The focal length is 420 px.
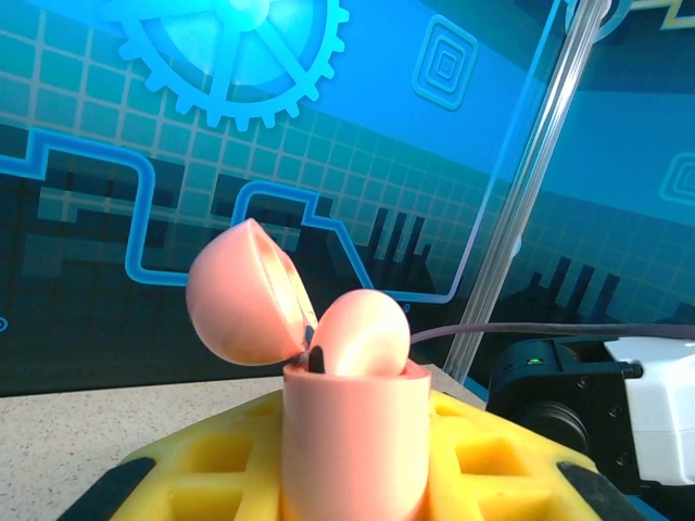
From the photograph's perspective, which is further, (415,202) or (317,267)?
(415,202)

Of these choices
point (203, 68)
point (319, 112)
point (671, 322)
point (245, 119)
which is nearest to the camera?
point (203, 68)

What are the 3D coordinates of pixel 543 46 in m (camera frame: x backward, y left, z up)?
(-0.761, -0.357, 0.389)

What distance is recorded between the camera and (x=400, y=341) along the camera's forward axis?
0.211 feet

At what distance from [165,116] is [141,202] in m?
0.100

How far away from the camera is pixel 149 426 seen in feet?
1.585

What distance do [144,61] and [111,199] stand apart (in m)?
0.151

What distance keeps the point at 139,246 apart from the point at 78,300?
0.088 m

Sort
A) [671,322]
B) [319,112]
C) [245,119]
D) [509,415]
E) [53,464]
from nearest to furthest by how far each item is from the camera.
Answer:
[509,415] → [53,464] → [245,119] → [319,112] → [671,322]

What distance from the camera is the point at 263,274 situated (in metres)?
0.078

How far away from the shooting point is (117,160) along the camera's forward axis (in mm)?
455

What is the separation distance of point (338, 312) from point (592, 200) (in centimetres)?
81.0

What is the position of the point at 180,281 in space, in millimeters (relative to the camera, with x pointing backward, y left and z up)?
(-537, 212, -28)

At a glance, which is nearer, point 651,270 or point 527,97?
point 651,270

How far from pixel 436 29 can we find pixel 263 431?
26.94 inches

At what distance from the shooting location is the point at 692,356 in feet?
0.633

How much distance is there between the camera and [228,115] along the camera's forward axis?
504 millimetres

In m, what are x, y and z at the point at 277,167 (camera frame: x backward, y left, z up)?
(-0.561, 0.093, 0.122)

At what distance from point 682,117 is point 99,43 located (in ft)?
2.623

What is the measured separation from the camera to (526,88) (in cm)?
77.3

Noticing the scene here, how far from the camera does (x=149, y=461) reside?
6.2 cm

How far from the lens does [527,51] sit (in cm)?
74.3

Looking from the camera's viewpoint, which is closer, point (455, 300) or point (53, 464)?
point (53, 464)
